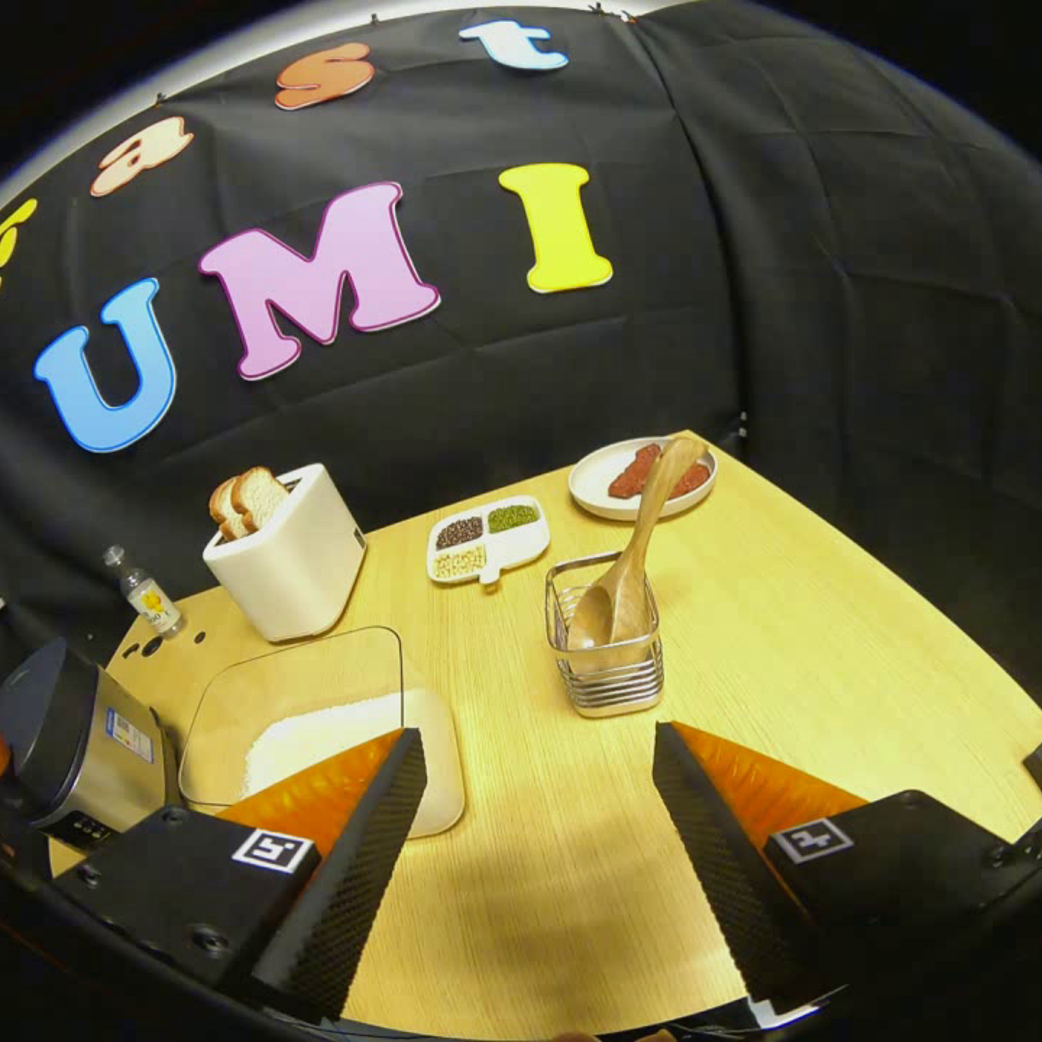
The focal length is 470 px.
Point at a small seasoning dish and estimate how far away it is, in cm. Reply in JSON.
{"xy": [488, 537], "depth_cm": 59.9}
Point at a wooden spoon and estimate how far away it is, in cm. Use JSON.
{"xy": [610, 610], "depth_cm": 33.1}
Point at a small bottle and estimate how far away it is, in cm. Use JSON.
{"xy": [141, 588], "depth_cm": 53.0}
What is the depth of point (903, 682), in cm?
26.0
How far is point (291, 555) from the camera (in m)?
0.476
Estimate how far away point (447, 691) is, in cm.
39.7
